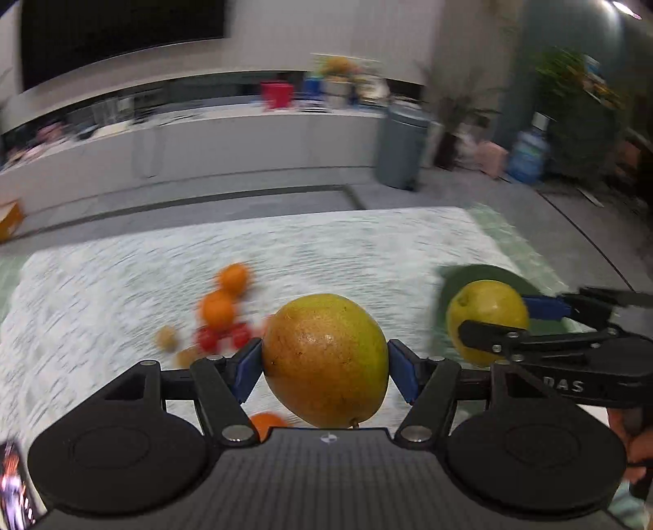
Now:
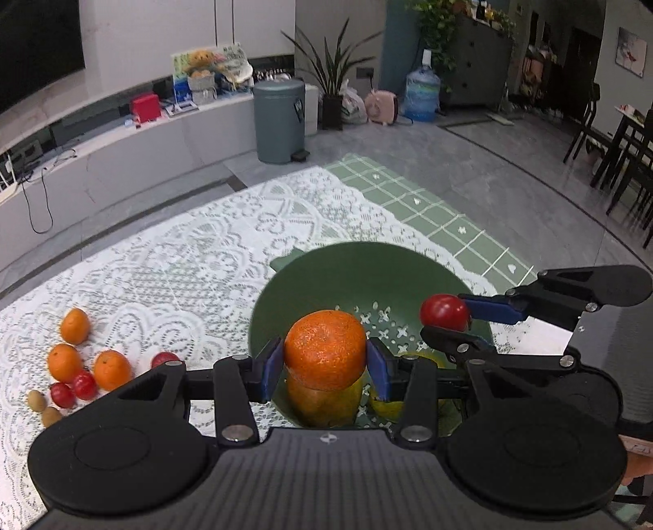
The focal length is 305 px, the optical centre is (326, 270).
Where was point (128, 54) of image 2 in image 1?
[271, 38]
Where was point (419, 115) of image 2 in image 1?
[520, 176]
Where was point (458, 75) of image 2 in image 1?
[563, 146]
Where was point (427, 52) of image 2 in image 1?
[540, 116]
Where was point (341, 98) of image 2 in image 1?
[455, 140]
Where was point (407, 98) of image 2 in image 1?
[513, 156]
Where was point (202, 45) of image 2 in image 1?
[342, 53]
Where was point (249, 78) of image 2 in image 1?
[382, 97]
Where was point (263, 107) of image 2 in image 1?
[390, 129]
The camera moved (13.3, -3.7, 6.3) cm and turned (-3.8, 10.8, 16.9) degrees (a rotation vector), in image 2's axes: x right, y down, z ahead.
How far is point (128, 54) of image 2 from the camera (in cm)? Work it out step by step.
Match in image 1: (271, 38)
Lens distortion: too large to triangulate
Estimated depth ≈ 97.2 cm
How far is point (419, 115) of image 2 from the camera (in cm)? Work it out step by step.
Match in image 1: (520, 176)
Lens distortion: too large to triangulate
Estimated depth ≈ 206.8 cm
